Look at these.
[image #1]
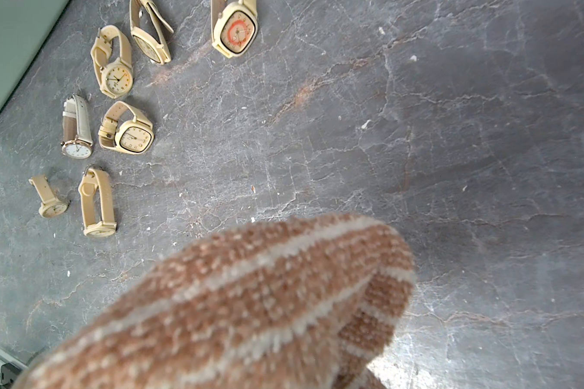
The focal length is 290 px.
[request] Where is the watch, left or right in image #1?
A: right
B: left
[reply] B
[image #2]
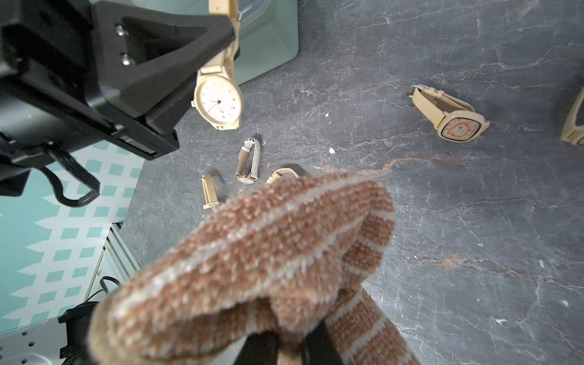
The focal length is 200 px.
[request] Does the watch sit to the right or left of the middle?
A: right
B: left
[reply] A
